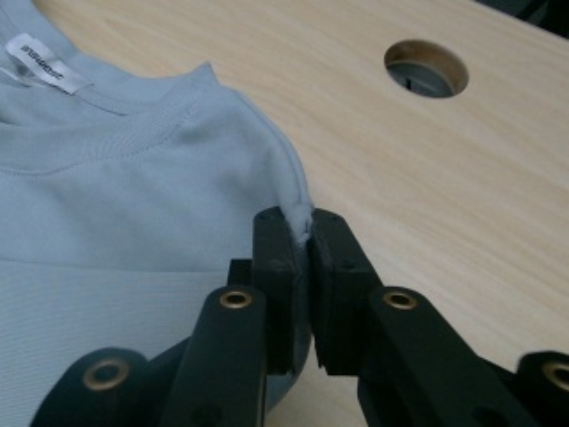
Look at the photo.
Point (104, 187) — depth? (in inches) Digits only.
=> 5.6
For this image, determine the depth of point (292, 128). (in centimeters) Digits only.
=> 20.0
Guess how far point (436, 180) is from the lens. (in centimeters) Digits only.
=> 19.6
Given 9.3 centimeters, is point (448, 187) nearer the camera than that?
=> no
